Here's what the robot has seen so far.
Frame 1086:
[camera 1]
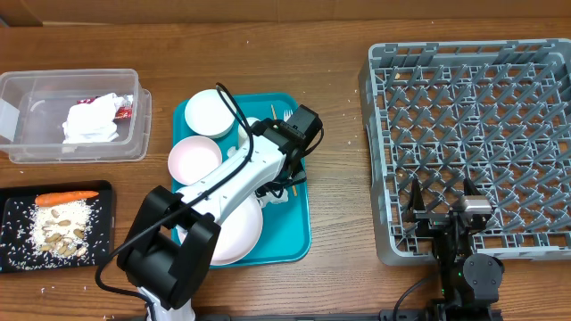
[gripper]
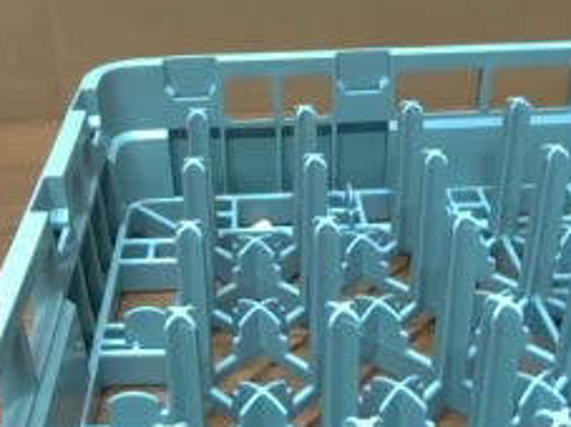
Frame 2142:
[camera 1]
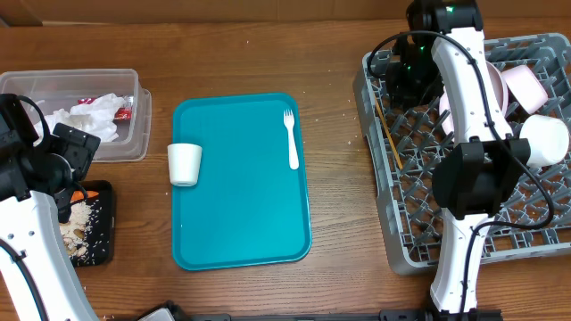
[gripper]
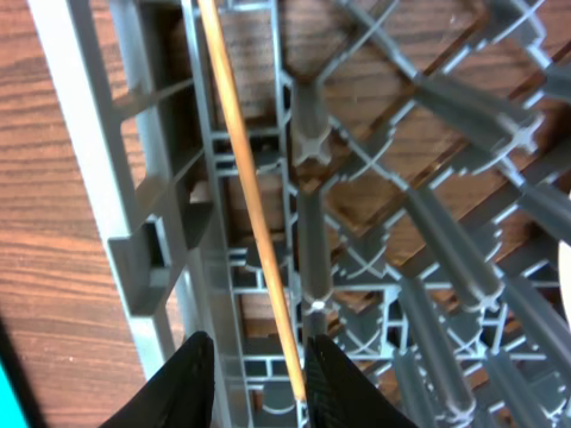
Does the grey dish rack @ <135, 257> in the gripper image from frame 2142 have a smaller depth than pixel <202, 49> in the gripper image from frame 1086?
Yep
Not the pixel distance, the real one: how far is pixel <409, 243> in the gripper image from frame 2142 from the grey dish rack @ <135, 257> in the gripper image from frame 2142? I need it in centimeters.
15.2
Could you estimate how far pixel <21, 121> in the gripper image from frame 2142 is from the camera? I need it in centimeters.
19.8
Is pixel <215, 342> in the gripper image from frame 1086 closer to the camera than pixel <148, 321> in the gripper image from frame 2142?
Nope
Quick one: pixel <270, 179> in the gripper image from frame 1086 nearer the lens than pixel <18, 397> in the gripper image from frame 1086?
Nope
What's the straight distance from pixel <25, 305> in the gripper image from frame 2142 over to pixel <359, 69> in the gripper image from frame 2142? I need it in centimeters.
26.3
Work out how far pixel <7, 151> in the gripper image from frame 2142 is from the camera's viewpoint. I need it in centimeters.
20.6
